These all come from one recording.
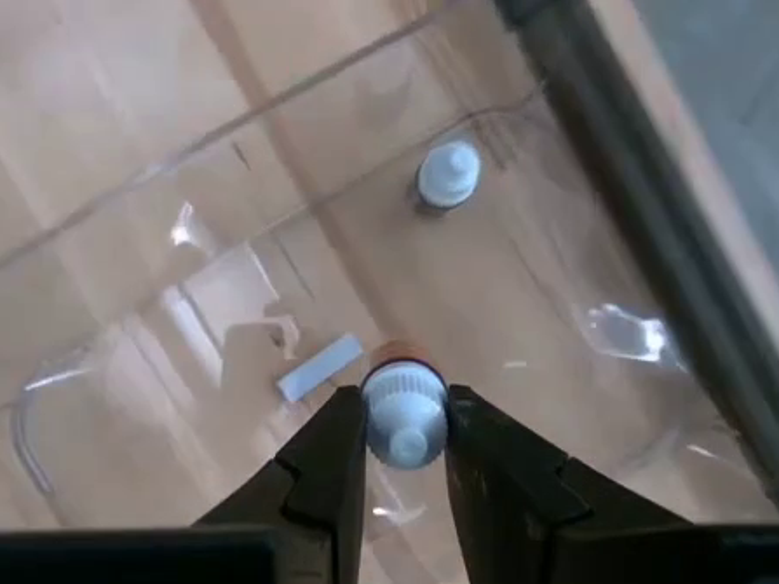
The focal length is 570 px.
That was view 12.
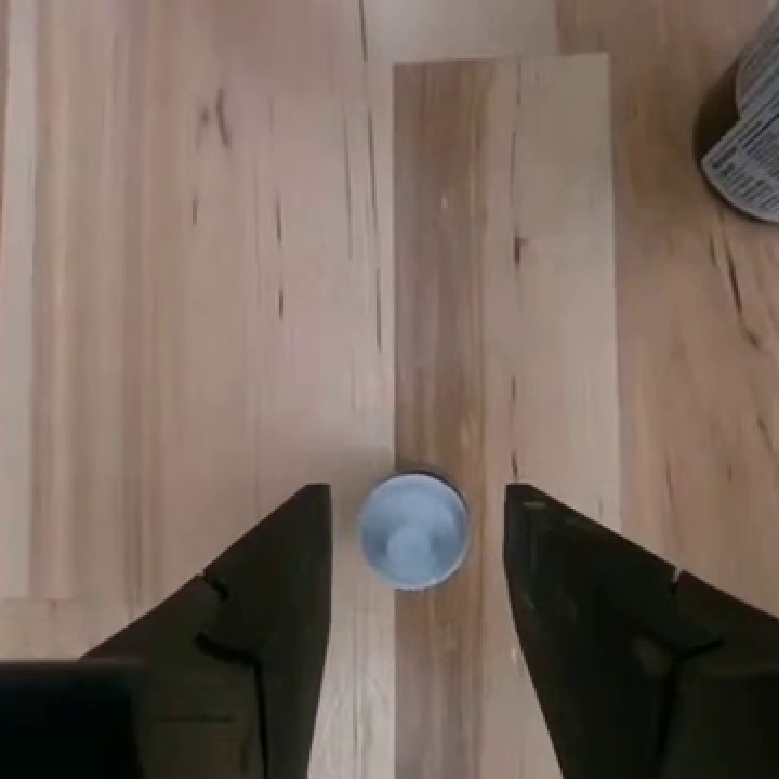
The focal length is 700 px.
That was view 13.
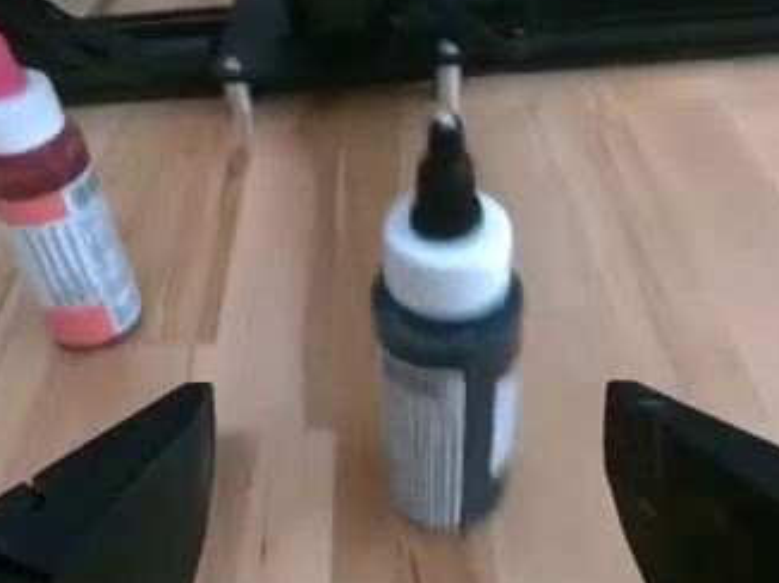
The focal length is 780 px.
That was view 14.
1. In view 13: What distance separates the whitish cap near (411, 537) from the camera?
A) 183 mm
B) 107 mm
B) 107 mm
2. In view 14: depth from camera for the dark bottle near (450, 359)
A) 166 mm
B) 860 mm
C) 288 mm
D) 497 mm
A) 166 mm
